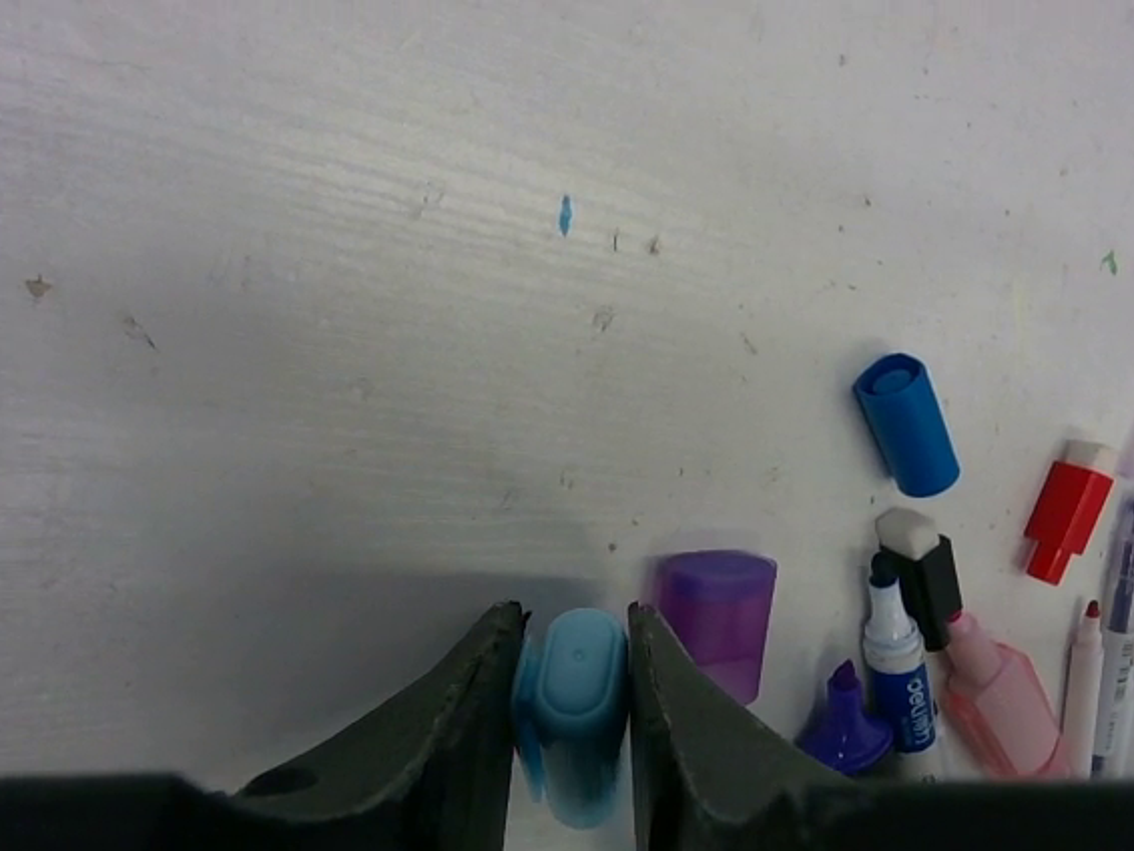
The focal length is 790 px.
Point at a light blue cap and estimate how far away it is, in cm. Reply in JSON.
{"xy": [571, 693], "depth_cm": 11.7}
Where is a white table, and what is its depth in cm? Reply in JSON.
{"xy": [374, 302], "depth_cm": 12.5}
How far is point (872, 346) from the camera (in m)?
0.177
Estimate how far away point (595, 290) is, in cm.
14.1
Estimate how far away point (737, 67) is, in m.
0.143
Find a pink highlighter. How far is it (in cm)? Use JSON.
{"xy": [998, 693], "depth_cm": 21.8}
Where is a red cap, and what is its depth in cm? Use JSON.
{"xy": [1066, 518], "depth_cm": 21.6}
